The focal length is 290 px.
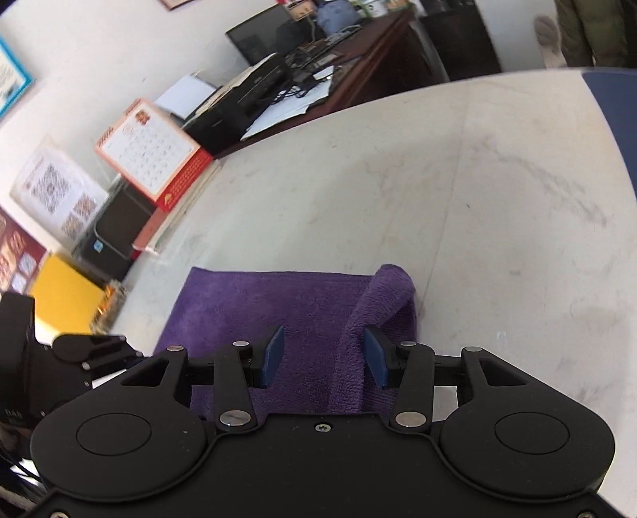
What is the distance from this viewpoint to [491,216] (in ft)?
0.62

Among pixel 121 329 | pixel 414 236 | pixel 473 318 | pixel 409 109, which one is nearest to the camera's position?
pixel 473 318

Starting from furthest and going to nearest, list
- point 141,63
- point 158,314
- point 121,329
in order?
point 141,63 → point 121,329 → point 158,314

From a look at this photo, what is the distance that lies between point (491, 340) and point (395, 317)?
0.197ft

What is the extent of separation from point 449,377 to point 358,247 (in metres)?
0.17

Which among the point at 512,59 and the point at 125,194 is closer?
the point at 125,194

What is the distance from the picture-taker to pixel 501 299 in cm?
15.5

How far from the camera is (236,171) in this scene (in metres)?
0.58

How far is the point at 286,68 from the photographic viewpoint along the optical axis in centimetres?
91.0

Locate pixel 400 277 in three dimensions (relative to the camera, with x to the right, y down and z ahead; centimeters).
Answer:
(5.0, 1.1, 18.5)

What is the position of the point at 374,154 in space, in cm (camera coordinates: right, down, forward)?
(6.0, -12.1, 32.1)

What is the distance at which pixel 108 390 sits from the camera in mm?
55

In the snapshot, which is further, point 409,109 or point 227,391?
point 409,109

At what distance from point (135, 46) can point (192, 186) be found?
2.837ft

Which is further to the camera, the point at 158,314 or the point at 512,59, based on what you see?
the point at 512,59

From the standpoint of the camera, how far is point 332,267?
10.09 inches

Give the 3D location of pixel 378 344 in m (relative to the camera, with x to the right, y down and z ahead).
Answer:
(0.021, 0.031, 0.108)

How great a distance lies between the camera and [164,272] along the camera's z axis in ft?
1.65

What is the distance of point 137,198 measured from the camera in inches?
26.76

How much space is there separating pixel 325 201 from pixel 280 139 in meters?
0.29

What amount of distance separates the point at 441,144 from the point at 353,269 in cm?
15.8

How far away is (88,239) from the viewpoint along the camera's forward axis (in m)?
0.59

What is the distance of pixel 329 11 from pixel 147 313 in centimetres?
163.6
